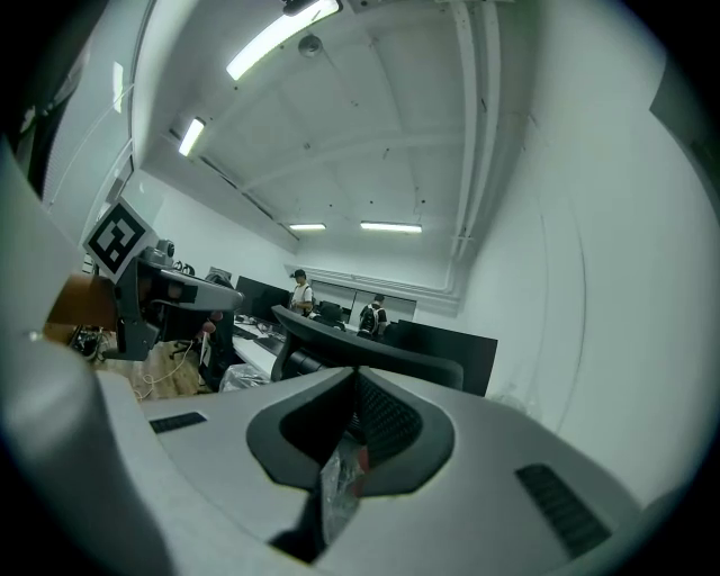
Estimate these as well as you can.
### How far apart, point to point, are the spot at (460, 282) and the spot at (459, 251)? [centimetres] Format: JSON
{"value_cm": 78}

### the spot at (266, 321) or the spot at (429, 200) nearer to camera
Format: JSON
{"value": "spot at (266, 321)"}

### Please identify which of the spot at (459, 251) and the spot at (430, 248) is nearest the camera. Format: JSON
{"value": "spot at (459, 251)"}

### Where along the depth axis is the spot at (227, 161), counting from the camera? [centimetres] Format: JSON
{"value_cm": 274}

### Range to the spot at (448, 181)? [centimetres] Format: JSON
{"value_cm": 232}

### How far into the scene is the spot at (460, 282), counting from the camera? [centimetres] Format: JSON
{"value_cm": 359}

